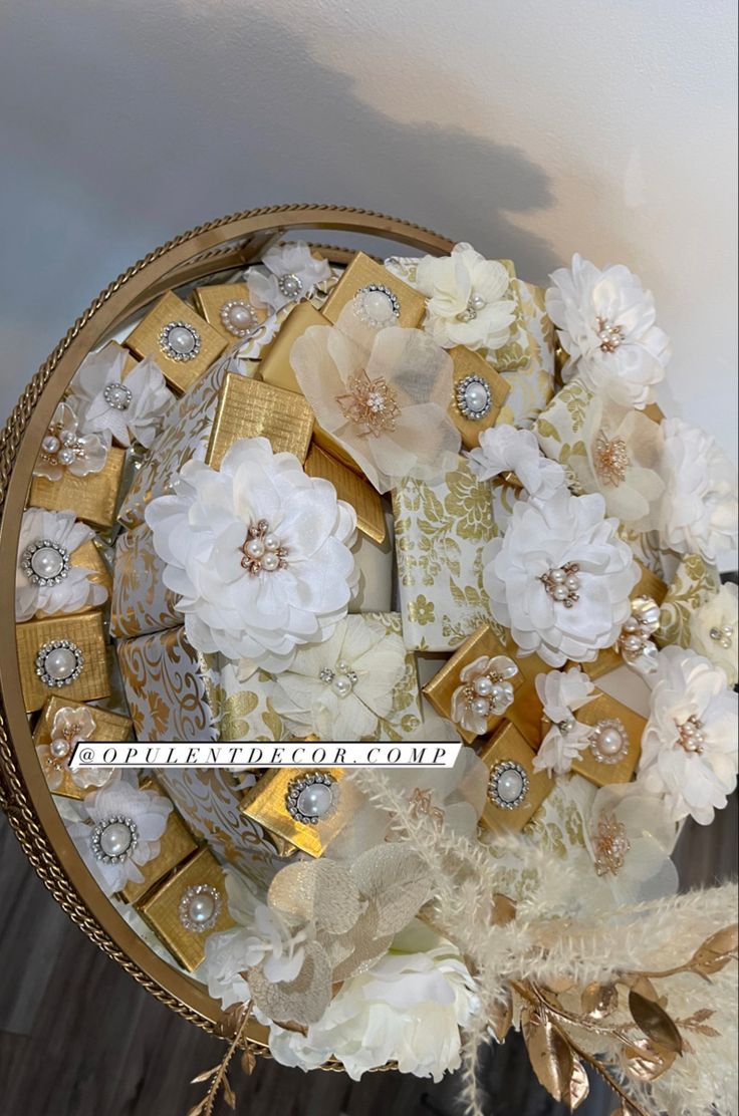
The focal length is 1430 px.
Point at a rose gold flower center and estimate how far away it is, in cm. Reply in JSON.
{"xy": [609, 845], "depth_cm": 61.9}
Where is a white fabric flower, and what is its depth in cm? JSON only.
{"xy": [256, 554], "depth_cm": 53.7}
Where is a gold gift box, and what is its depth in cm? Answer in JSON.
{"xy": [170, 908], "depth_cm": 60.5}
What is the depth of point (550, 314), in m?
0.651
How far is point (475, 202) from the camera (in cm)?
76.4
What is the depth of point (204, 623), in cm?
53.6
